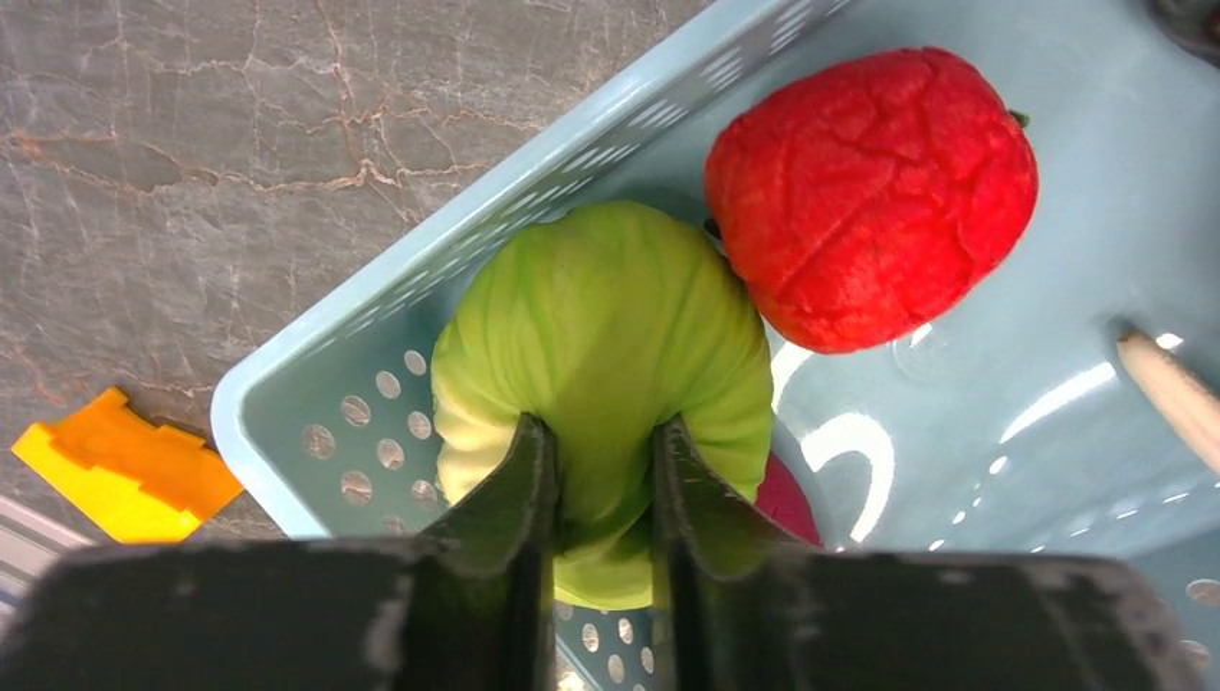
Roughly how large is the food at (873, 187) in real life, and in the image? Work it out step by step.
Physical size ≈ 5.3 cm
Edge pixels: (824, 71), (930, 320)
Size in pixels = √((930 − 824)² + (320 − 71)²) = 271 px
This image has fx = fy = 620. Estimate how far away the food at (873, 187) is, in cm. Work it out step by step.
Depth = focal length × physical size ÷ size in pixels = 620 × 5.3 ÷ 271 = 12.1 cm
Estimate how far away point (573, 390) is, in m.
0.122
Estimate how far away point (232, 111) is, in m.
0.194
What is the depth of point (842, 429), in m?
0.199
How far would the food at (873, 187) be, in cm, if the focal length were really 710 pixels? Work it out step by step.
Depth = focal length × physical size ÷ size in pixels = 710 × 5.3 ÷ 271 = 13.9 cm
